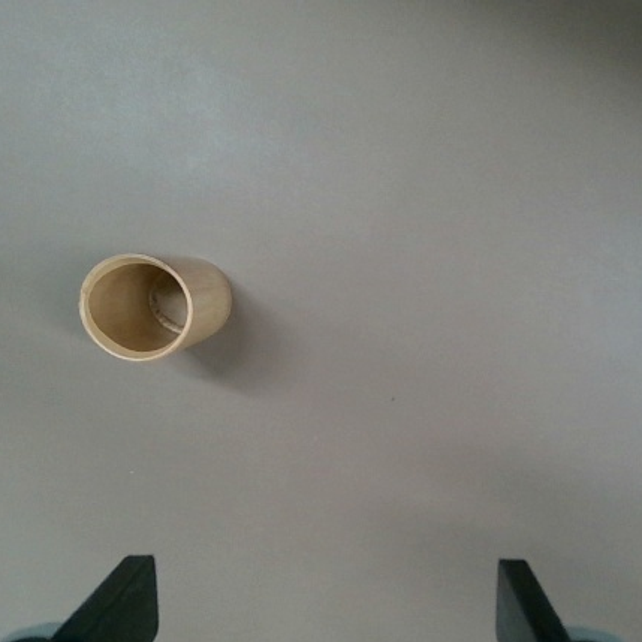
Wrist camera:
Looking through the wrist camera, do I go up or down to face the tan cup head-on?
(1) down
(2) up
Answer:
(2) up
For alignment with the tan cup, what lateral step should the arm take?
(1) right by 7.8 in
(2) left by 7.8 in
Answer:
(2) left by 7.8 in
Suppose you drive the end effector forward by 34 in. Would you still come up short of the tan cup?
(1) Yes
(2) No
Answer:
(2) No
